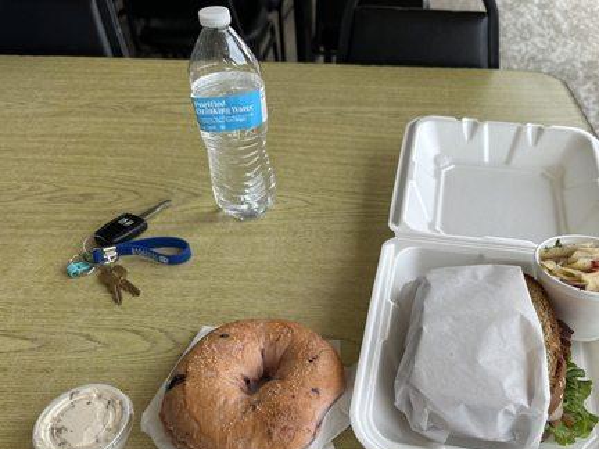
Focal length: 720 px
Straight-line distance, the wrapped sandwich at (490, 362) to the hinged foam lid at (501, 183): 29.1 centimetres.
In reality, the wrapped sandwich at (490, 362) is 12.3 centimetres wide.
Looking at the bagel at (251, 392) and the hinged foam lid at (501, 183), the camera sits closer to the bagel.
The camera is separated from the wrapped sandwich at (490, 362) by 47.1 centimetres.
